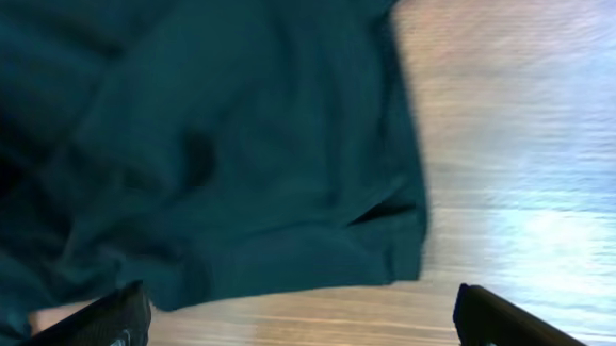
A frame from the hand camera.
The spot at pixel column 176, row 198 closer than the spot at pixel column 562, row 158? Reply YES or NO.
NO
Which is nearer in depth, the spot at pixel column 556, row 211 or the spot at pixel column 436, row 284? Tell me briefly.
The closer one is the spot at pixel column 556, row 211.
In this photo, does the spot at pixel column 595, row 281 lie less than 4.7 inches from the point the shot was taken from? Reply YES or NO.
NO
